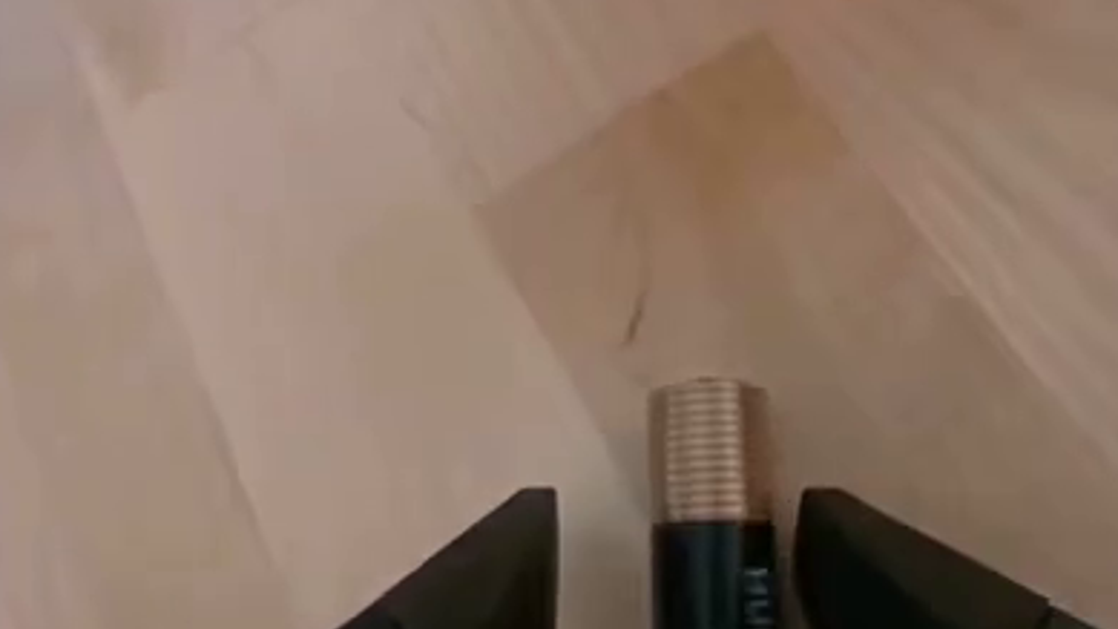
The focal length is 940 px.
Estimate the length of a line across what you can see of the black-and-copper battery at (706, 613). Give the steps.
Physical size ~ 1.3 cm
Opposite edges: (653, 616), (777, 610)
Size in the image = sqrt((777 - 653)**2 + (616 - 610)**2) = 124 px
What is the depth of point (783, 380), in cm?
10.8
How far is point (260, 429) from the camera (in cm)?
12.0
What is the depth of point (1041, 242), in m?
0.11
